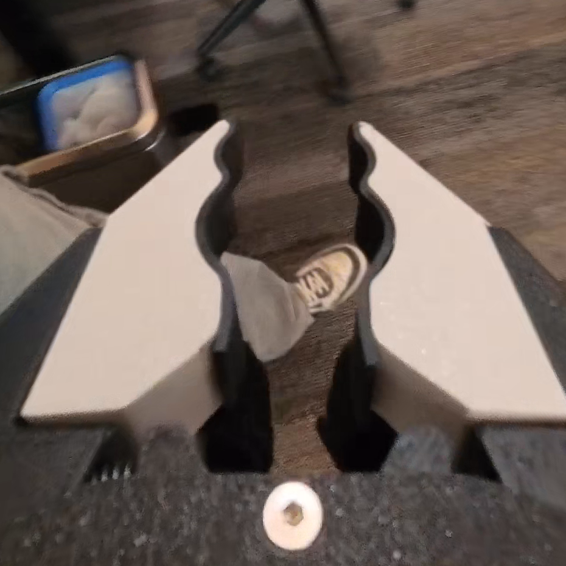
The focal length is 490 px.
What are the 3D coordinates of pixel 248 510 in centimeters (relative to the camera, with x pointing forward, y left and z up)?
(5.6, 0.3, -2.2)

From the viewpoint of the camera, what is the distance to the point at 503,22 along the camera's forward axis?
125.0 cm

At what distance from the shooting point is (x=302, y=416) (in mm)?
1097

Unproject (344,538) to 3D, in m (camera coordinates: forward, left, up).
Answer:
(0.054, -0.006, -0.024)

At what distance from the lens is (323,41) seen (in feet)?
3.821

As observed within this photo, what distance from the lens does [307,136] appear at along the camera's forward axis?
1.239m

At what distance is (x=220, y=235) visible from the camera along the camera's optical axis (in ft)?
0.344

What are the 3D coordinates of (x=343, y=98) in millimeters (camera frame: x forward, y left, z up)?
(1217, -163, 498)

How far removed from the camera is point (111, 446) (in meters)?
0.068

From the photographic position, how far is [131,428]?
70 millimetres

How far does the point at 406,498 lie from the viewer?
0.057m

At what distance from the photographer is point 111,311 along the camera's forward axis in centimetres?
8.1
